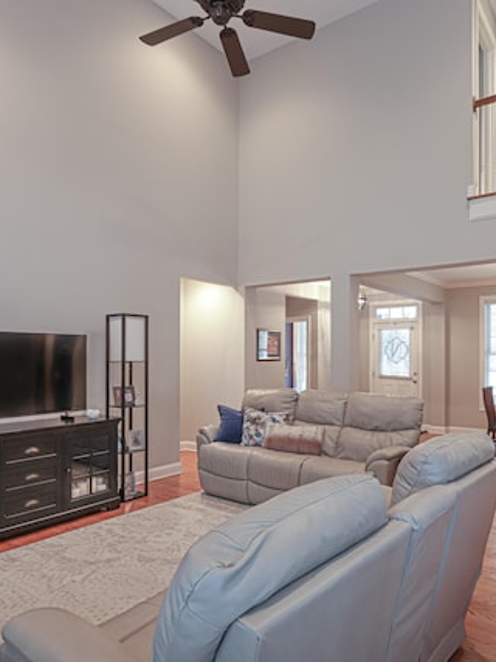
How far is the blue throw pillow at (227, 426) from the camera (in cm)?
469.9
